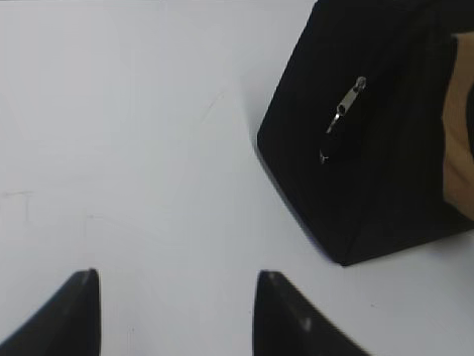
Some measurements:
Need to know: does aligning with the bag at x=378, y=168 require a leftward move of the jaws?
No

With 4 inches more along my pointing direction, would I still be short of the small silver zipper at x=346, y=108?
Yes

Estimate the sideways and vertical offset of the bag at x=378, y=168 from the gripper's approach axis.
Move 140 millimetres right and 43 millimetres down.

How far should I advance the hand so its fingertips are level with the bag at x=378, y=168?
About 221 millimetres, forward only.

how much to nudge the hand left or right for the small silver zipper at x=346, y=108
119 millimetres right.

